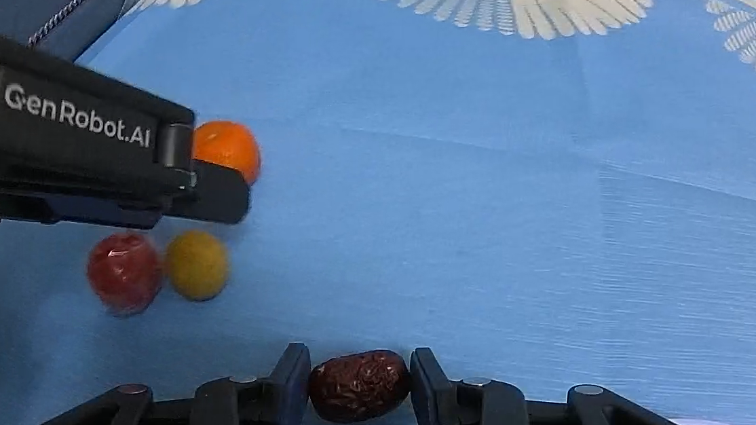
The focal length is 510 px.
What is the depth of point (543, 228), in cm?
21.5
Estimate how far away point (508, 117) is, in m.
0.256
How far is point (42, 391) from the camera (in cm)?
17.2
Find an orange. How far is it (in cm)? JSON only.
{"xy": [227, 144], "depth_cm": 21.6}
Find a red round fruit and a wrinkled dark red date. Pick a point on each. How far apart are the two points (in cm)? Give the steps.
Red round fruit: at (121, 266), depth ≈ 18.3 cm
Wrinkled dark red date: at (363, 385), depth ≈ 13.2 cm
Difference in the image plane ≈ 9.9 cm
Depth difference = 18.3 − 13.2 = 5.1 cm
Total distance = √(difference in the image plane² + depth difference²) = √(9.9² + 5.1²) = 11.1 cm
